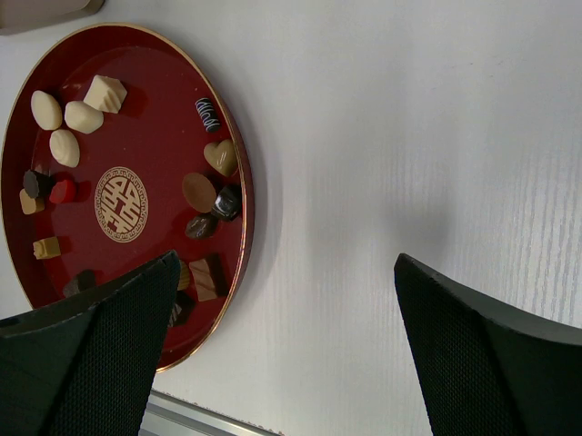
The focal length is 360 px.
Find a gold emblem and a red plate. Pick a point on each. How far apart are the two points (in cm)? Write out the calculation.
Gold emblem: pixel (120, 193), depth ≈ 32.5 cm
Red plate: pixel (156, 138), depth ≈ 30.2 cm
Offset across the image ≈ 6.2 cm
Depth offset = 32.5 − 30.2 = 2.3 cm
Total distance = √(offset across the image² + depth offset²) = √(6.2² + 2.3²) = 6.6 cm
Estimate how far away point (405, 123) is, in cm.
22.2
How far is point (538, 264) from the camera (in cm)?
19.8
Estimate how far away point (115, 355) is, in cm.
9.6
